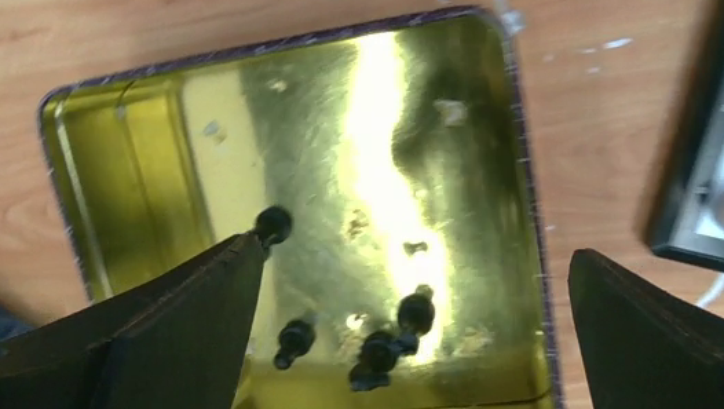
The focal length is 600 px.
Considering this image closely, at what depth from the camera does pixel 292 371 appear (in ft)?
0.931

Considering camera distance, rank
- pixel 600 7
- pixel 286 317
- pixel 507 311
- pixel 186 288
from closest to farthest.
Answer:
pixel 186 288 < pixel 600 7 < pixel 507 311 < pixel 286 317

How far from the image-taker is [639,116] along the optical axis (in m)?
0.224

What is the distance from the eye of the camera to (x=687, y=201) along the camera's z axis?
0.215 meters

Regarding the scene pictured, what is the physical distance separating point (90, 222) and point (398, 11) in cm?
14.6

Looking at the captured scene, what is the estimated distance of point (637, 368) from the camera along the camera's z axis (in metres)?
0.100

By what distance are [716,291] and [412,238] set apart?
12.9 centimetres

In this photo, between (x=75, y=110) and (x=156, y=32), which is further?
(x=156, y=32)

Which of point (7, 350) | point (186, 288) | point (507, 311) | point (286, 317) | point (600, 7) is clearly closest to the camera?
point (7, 350)

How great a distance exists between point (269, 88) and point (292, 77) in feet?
0.037

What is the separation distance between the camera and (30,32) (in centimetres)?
27.2

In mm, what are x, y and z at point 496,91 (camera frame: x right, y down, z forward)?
(53, -45, 230)

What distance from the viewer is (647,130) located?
225 millimetres

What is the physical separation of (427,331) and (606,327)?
0.484ft

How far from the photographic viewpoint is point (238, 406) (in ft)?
0.966

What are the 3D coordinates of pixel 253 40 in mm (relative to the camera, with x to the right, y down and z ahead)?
(-45, -69, 251)

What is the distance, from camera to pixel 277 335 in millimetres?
280

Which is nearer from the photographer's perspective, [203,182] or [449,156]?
[449,156]

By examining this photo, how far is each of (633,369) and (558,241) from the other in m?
0.148

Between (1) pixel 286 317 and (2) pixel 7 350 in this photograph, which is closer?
(2) pixel 7 350

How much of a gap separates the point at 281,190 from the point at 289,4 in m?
0.078

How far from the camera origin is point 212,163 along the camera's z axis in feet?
0.868

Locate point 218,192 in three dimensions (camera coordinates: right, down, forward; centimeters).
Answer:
(-6.3, -0.6, 26.8)
